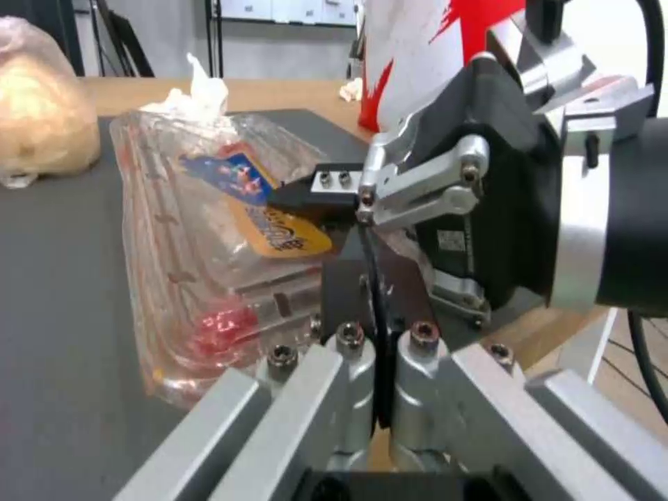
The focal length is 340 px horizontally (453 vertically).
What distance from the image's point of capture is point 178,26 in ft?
8.316

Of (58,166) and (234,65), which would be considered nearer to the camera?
(58,166)

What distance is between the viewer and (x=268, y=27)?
9.466 ft

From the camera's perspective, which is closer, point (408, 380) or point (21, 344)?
point (408, 380)

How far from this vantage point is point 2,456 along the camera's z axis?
0.307 feet

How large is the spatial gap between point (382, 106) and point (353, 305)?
304 mm

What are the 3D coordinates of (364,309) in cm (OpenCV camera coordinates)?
(1.0, 1.4, 10.6)

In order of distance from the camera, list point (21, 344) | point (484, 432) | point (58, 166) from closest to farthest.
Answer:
point (484, 432) < point (21, 344) < point (58, 166)

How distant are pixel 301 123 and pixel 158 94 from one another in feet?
0.713

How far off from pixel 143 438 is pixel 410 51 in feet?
0.986

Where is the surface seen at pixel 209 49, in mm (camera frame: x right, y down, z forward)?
(-926, -1130, 2477)

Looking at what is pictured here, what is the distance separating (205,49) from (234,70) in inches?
10.23

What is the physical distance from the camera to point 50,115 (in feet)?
0.728

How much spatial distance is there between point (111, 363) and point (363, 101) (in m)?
0.380

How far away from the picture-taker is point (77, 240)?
17.5 centimetres

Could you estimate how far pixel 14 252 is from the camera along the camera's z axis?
162mm

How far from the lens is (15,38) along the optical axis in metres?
0.222

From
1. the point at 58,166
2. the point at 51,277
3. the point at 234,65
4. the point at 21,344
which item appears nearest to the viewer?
the point at 21,344

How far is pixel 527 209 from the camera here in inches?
4.73

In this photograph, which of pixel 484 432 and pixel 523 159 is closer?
pixel 484 432

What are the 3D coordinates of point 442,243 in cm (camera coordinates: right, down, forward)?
(4.6, -0.3, 14.4)

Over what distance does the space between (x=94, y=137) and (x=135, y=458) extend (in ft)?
0.773

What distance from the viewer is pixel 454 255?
0.144 metres
